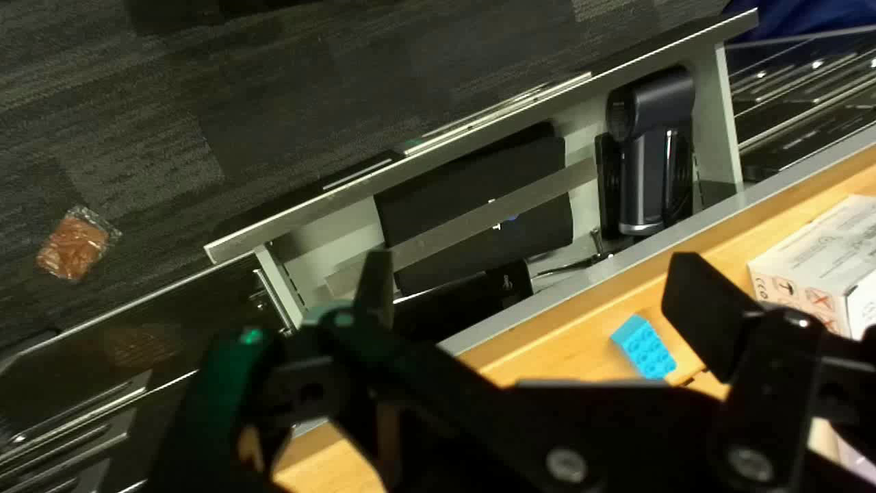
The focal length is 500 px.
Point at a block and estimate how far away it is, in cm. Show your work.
Location: (637, 339)
Endpoints: (624, 323), (666, 374)
Apparent span = sqrt((666 - 624)^2 + (374 - 323)^2) = 66 px
True span: about 5.7 cm
Depth = focal length * true span / apparent span = 500 * 5.7 / 66 = 43.2 cm
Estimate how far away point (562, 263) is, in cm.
60.9
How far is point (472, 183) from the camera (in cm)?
52.4
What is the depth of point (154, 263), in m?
1.293
